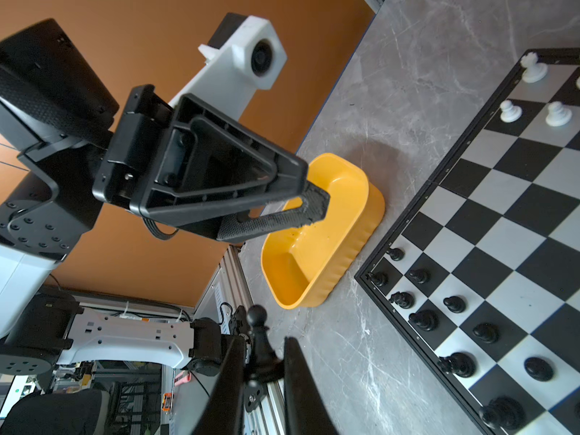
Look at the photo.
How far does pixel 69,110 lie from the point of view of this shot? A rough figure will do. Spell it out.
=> fourteen centimetres
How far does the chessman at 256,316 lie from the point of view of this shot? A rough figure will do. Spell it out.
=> nine centimetres
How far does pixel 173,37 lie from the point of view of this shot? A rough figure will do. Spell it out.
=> forty-seven centimetres
